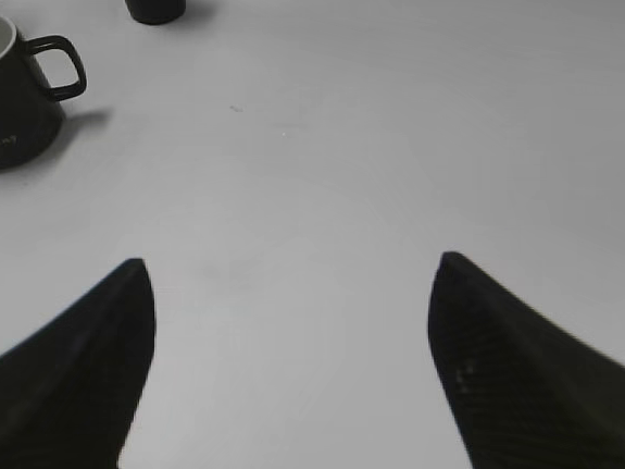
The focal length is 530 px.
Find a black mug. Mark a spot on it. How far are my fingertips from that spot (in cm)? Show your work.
Where the fingertips would meet: pixel (296, 300), depth ~ 12.1 cm
Black mug: pixel (8, 115), depth ~ 37.6 cm
Ahead = object depth - fingertip depth = 37.6 - 12.1 = 25.5 cm
Right of the fingertips ~ -20.4 cm
Down from the fingertips ~ -7.6 cm
Distance = sqrt(ahead**2 + right**2 + down**2) = sqrt(25.5**2 + (-20.4)**2 + (-7.6)**2) = 33.5 cm
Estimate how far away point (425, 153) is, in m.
0.425
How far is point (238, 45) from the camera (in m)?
0.512
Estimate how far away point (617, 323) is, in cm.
33.6
